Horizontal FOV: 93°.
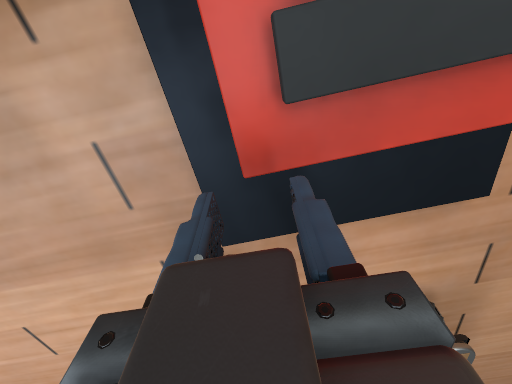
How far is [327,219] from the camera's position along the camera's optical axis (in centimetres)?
10.8

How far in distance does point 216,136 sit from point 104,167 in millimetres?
198

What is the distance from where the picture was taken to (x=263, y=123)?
0.583 ft

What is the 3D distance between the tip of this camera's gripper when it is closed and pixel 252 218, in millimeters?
264

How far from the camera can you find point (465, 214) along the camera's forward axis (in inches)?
18.76

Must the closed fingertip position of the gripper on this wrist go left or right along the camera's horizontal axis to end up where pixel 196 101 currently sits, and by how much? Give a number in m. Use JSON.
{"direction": "left", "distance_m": 0.078}

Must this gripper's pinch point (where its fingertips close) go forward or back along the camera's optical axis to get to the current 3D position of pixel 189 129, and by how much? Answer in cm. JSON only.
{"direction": "forward", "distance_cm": 17.8}

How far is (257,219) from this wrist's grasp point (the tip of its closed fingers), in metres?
0.266

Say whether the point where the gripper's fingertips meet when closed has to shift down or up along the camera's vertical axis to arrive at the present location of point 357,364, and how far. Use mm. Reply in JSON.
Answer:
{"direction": "down", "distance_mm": 30}

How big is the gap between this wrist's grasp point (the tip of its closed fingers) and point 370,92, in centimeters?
11.3

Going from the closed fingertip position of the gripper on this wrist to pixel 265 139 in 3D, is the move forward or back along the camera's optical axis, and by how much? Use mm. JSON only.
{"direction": "forward", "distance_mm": 26}

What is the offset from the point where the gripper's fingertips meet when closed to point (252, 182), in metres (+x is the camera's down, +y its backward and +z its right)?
(-0.022, -0.225, -0.005)

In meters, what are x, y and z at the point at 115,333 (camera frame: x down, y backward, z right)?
(0.040, -0.069, -0.040)

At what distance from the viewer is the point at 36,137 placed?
0.361 meters

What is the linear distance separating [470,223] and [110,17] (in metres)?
0.698

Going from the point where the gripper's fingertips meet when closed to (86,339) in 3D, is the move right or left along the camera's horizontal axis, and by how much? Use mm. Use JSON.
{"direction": "left", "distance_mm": 48}

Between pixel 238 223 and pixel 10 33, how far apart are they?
15.32 inches

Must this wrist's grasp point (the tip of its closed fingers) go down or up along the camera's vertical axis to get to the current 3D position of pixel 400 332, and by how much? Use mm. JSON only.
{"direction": "down", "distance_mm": 25}

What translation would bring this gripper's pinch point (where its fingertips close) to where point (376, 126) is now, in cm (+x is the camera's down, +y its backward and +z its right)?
(-5.6, -2.5, 9.2)

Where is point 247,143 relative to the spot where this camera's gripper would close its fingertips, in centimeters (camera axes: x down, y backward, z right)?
(-4.4, -2.7, -0.6)
